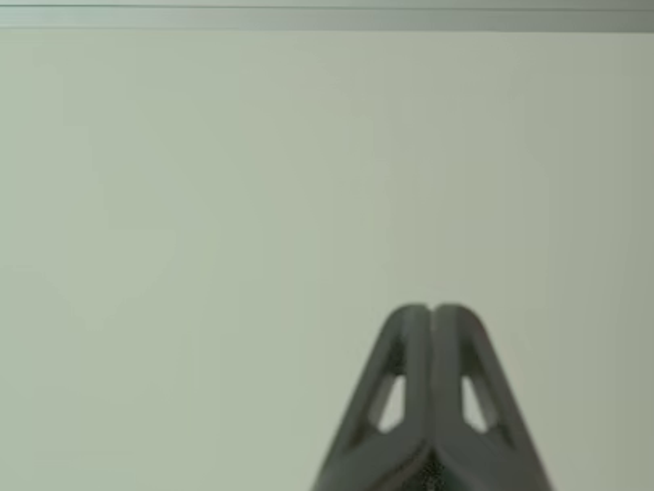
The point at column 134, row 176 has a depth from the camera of 31in.
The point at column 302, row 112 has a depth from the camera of 28in.
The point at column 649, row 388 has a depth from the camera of 33in.
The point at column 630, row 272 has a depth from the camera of 30in.
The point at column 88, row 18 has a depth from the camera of 27in.
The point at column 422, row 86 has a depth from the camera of 27in.
